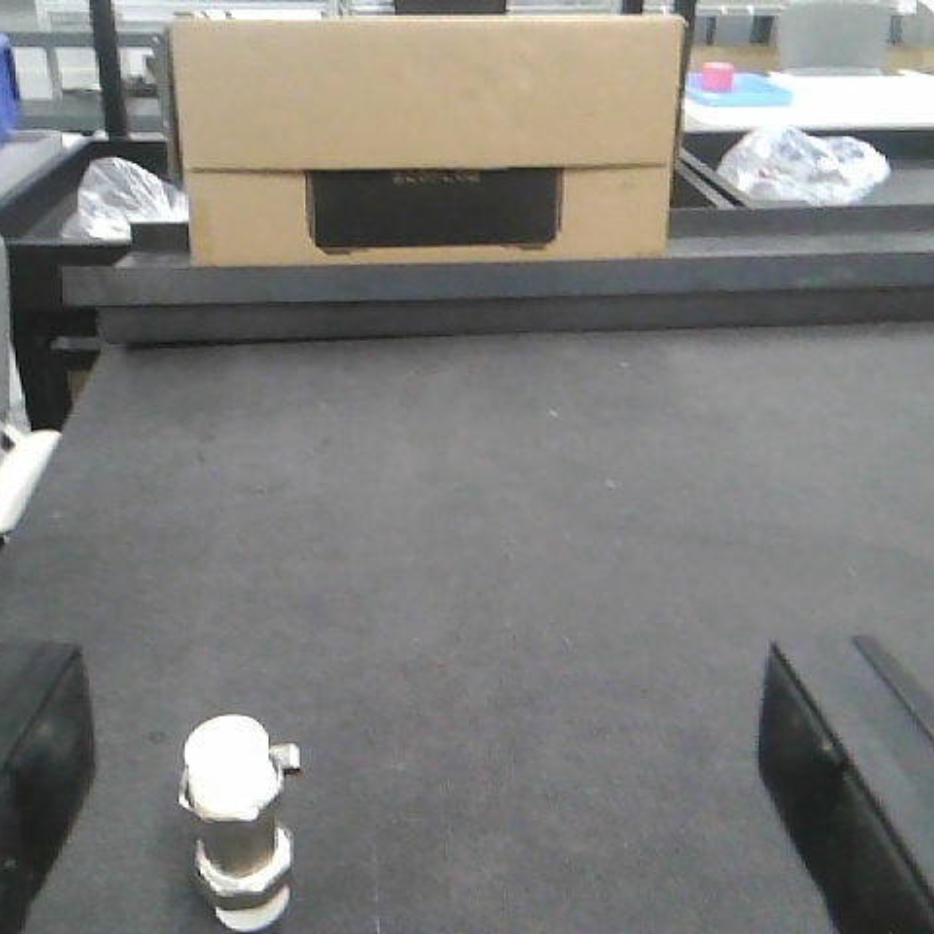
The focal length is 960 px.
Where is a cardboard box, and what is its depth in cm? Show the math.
Position in the image: (357, 137)
Edges: (181, 143), (672, 134)
Apparent span = √((672 − 181)² + (143 − 134)²) = 491 px
Real span ≈ 44.7 cm
Distance from the camera = focal length × real span ÷ apparent span = 960 × 44.7 ÷ 491 = 87.4 cm
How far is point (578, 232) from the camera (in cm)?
92.2
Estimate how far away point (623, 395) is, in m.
0.829
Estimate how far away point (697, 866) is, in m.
0.431
